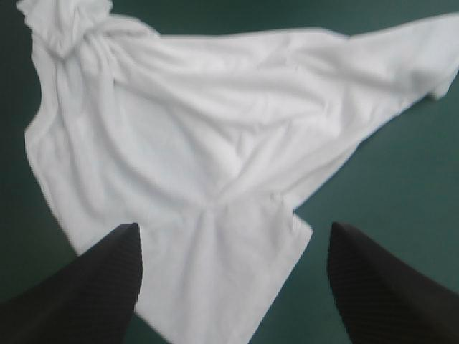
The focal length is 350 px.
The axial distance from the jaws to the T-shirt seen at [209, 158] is twenty-nine centimetres.
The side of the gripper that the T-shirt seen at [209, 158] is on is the left.
